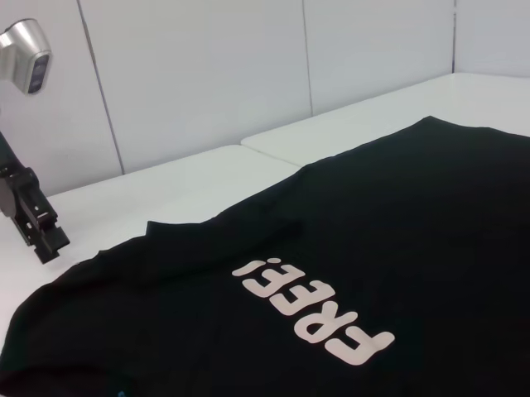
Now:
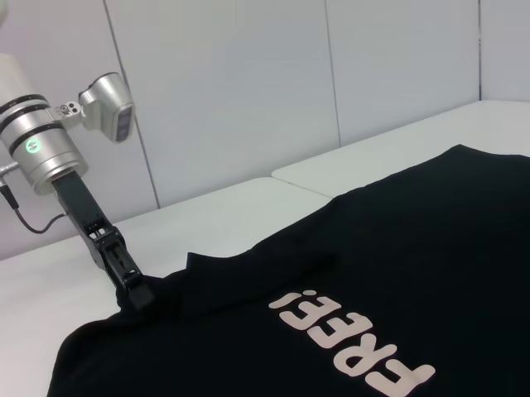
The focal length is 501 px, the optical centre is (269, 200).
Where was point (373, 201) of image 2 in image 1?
[342, 170]
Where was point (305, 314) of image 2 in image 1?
[269, 282]
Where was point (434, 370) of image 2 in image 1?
[393, 338]
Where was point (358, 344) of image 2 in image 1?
[320, 311]
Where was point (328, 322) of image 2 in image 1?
[291, 289]
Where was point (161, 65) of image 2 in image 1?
[126, 23]
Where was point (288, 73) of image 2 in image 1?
[260, 37]
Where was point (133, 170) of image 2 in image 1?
[96, 134]
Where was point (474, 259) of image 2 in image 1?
[439, 228]
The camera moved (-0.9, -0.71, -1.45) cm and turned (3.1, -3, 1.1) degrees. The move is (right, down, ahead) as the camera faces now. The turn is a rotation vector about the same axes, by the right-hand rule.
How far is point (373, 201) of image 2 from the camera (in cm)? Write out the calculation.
Match in image 1: (342, 170)
Lens distortion: small
With the camera's turn undone = (342, 170) rotated by (-3.1, 3, -1.1) degrees = (369, 195)
Shift in y = 195 - 201 = -6 px, too small to triangulate
Depth: about 68.7 cm
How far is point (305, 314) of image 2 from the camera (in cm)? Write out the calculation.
Match in image 1: (269, 282)
Lens distortion: small
With the camera's turn undone = (269, 282) rotated by (-3.1, 3, -1.1) degrees = (297, 310)
Shift in x = 297 - 305 = -8 px, too small to triangulate
Depth: about 46.0 cm
